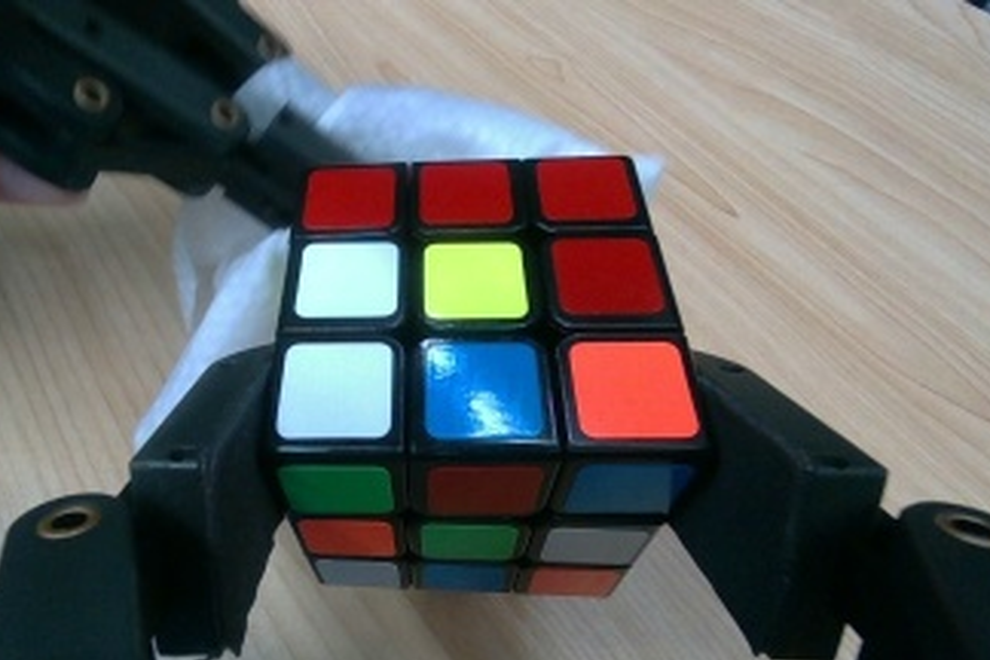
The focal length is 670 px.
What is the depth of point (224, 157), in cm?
11.6
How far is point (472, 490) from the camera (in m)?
0.08
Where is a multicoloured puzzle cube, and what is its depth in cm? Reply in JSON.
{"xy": [490, 441], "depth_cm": 7.1}
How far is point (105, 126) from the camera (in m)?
0.10
